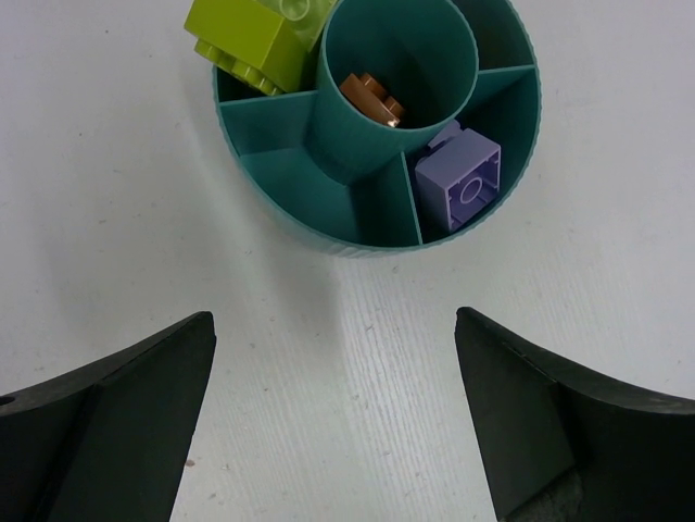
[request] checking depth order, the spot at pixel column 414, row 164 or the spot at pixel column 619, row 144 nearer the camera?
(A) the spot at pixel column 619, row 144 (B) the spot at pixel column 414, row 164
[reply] B
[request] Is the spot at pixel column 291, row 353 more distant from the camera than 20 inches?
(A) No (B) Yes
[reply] A
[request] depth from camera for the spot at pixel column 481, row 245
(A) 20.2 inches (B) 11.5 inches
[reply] B
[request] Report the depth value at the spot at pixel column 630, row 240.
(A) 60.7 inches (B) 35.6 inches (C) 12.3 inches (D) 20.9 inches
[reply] C
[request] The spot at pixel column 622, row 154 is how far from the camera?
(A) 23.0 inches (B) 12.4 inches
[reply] B
